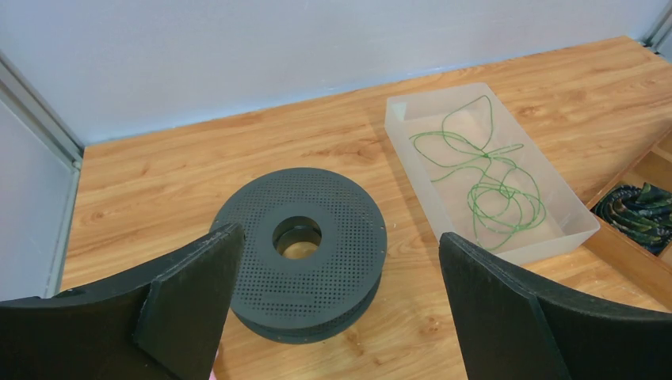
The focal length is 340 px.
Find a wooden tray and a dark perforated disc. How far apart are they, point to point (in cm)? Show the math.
Wooden tray: pixel (645, 268), depth ~ 39.1 cm
Dark perforated disc: pixel (302, 297), depth ~ 33.8 cm
Gap in the image plane ~ 39.1 cm
Depth gap = 39.1 - 33.8 = 5.3 cm
Straight-line distance = sqrt(gap in the image plane**2 + depth gap**2) = sqrt(39.1**2 + 5.3**2) = 39.5 cm
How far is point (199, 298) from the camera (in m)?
0.107
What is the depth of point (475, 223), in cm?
46.2
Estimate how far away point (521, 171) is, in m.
0.506
